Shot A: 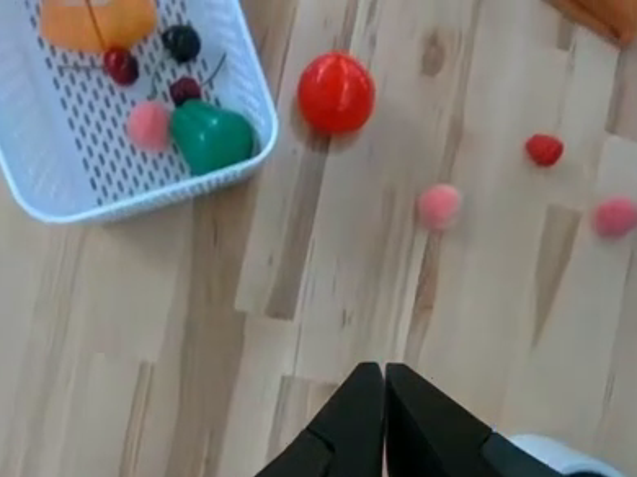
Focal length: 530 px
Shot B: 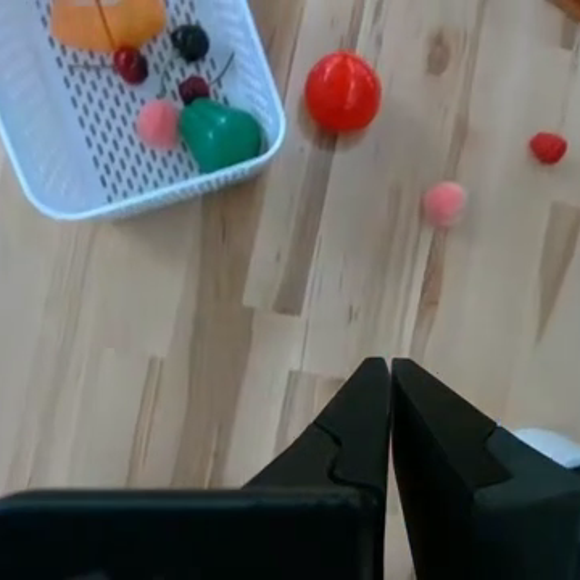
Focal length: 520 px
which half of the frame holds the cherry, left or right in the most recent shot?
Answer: Left.
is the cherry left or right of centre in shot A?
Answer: Left.
